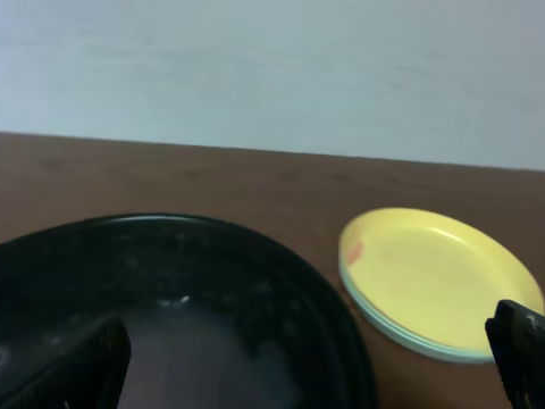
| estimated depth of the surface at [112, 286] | 33.0 cm. |
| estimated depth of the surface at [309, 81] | 56.0 cm. |
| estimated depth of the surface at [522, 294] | 31.6 cm. |
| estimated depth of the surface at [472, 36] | 51.8 cm. |
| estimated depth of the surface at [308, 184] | 52.1 cm. |
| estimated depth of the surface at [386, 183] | 53.7 cm. |
